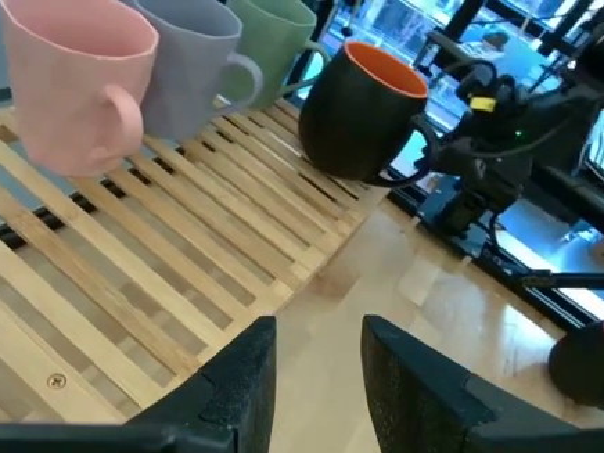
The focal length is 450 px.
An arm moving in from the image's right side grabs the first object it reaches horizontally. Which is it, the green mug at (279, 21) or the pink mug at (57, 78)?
the green mug
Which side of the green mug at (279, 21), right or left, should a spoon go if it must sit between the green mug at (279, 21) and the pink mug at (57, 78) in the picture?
left
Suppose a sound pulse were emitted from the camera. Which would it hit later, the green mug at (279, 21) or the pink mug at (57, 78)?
the green mug
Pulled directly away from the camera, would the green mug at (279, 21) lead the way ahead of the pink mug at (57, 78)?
yes
